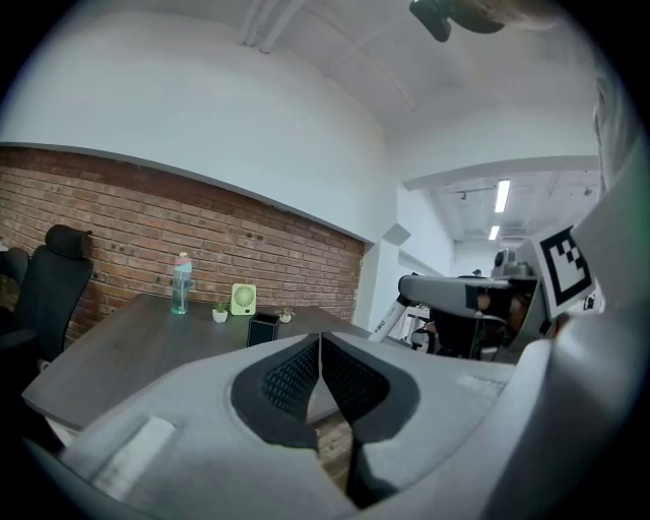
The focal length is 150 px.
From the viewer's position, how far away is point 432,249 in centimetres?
283.0

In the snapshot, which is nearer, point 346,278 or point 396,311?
point 396,311

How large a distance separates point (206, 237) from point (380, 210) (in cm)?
151.3

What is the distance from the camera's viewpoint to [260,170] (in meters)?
0.802

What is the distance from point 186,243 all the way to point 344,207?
113.3 centimetres

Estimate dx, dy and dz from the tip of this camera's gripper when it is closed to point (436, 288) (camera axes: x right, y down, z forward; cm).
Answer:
(9.6, -2.5, 1.3)

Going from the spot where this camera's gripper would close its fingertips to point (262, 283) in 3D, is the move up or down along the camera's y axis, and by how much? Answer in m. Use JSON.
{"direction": "down", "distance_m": 0.118}

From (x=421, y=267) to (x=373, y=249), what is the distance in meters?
1.958

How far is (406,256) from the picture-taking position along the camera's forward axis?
2126 mm

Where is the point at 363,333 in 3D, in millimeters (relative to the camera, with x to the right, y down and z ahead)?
(218, 432, 810)

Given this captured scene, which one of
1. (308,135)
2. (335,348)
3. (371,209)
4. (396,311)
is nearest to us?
(335,348)

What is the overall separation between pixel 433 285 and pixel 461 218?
17.558 ft

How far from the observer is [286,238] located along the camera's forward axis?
107.4 centimetres

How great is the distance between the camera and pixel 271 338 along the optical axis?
0.449m

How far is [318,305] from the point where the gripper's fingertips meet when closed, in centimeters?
120.1

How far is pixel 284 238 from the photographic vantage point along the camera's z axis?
1065 mm

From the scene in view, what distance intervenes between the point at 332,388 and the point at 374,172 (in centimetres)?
182.9

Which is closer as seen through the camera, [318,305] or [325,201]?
[325,201]

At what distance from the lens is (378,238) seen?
1.492 metres

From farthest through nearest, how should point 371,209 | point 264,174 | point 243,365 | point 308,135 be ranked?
point 371,209 → point 308,135 → point 264,174 → point 243,365

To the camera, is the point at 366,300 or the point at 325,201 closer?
the point at 325,201

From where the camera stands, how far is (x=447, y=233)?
4000mm

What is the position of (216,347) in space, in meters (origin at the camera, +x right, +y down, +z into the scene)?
(-0.355, 0.296, 0.400)

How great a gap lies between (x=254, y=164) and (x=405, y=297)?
100.4 cm

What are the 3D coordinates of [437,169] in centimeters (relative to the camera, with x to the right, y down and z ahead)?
(115.8, -92.1, 124.1)

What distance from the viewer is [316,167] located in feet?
3.424

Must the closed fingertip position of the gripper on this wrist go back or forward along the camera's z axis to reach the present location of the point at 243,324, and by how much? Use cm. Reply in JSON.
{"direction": "forward", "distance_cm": 52.3}
